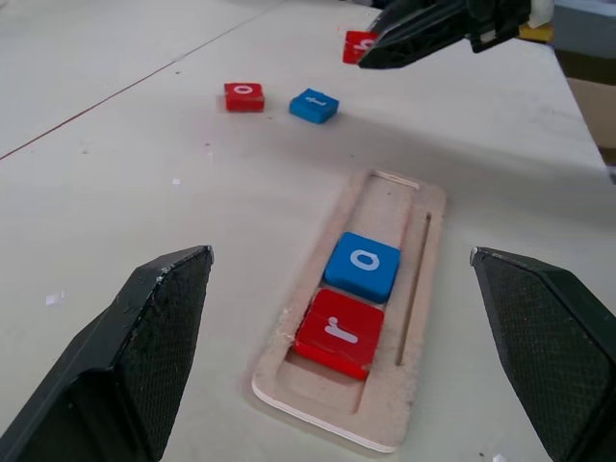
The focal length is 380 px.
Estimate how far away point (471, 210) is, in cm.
23.1
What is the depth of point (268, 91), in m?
0.307
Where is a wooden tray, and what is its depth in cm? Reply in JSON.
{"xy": [397, 211], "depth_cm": 21.7}
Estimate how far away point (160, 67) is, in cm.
31.1
